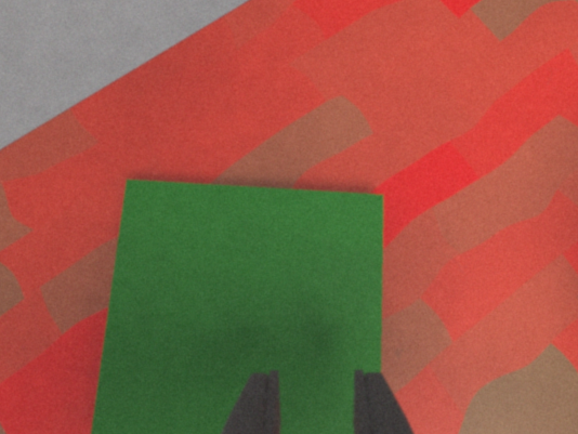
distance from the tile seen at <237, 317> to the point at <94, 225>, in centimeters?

Approx. 6.0 cm.

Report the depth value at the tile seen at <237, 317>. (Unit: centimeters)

Approx. 16.2 cm.

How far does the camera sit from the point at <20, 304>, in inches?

Approx. 6.8 in.

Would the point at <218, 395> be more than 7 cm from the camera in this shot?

Yes.

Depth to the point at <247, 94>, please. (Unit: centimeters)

Approx. 19.3 cm.

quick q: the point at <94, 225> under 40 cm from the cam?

Yes.

